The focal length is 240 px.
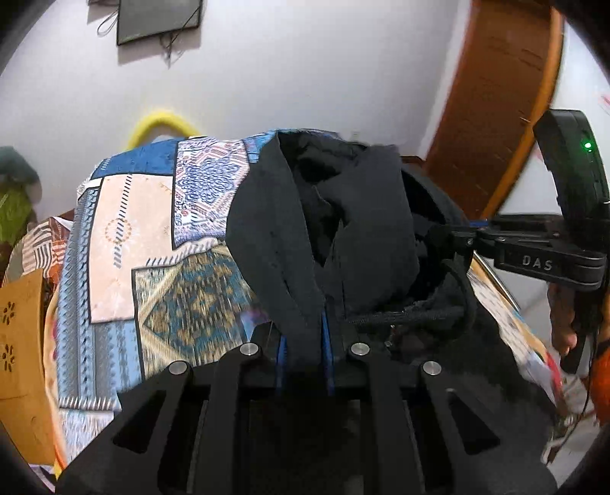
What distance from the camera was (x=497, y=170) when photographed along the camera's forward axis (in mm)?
1248

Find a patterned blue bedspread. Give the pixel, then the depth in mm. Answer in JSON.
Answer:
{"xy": [160, 244], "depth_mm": 345}

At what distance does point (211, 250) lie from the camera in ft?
1.102

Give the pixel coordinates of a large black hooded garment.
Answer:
(336,229)

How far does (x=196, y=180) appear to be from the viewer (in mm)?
446

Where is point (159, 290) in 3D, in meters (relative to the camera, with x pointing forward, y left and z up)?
(0.301, 0.221, -0.066)

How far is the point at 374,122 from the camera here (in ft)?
4.891

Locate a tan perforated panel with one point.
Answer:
[19,343]

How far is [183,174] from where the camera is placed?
17.46 inches

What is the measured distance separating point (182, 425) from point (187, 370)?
2.1 cm

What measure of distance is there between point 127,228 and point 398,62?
1751 millimetres

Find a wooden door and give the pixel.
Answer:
[496,95]

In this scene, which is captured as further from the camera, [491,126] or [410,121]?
[410,121]

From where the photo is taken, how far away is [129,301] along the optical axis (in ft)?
0.893

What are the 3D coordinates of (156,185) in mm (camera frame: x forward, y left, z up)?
(398, 306, 125)

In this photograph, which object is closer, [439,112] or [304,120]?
[304,120]

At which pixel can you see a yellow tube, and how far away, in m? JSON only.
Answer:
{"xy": [160, 122], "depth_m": 0.877}

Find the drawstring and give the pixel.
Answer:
(469, 297)

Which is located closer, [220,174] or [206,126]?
[220,174]

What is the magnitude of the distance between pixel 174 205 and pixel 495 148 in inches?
76.83

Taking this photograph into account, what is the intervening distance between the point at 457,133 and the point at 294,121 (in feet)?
4.432

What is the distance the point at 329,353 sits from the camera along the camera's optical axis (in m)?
0.074

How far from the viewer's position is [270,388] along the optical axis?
63 millimetres
